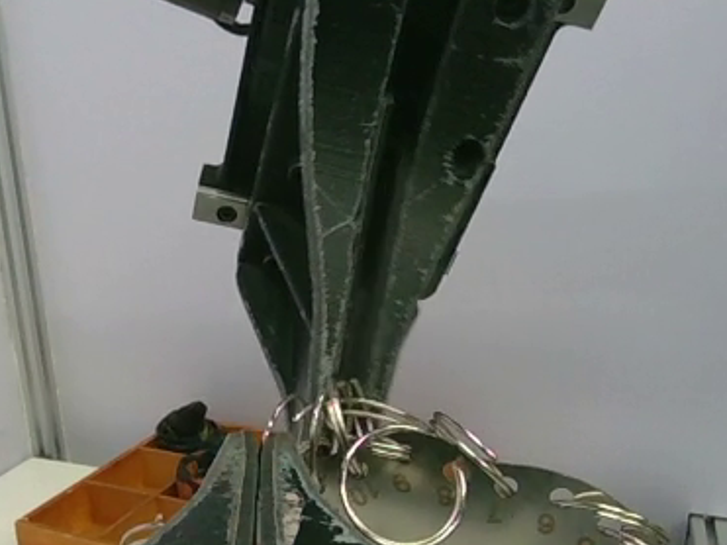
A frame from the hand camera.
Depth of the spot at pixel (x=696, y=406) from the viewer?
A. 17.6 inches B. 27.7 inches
B. 27.7 inches
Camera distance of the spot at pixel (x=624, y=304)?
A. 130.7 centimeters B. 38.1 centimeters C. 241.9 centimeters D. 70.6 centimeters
D. 70.6 centimeters
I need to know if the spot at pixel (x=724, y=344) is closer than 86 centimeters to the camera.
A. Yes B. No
A. Yes
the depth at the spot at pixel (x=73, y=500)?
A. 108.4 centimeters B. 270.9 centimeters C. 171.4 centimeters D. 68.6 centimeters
D. 68.6 centimeters
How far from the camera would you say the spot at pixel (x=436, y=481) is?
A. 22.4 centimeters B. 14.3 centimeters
B. 14.3 centimeters
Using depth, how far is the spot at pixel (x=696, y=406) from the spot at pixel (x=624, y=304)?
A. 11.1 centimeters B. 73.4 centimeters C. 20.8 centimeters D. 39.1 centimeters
A. 11.1 centimeters
